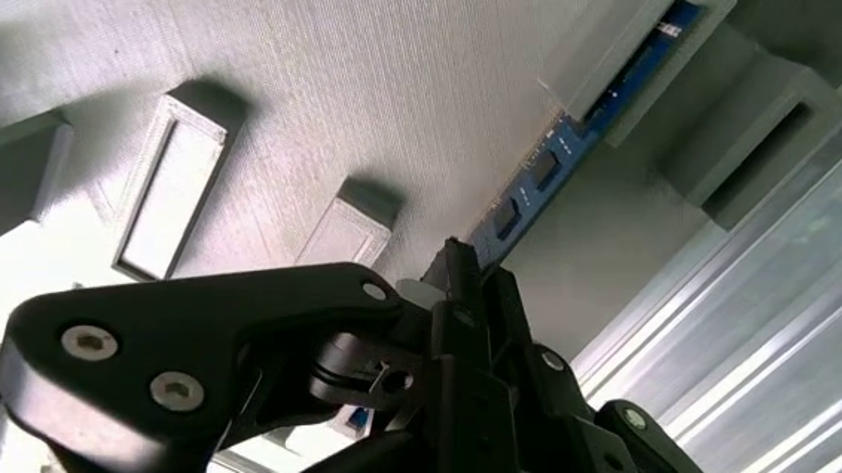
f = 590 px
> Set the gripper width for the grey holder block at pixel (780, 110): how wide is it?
approx. 24 millimeters
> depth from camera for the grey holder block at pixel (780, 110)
approx. 125 millimeters
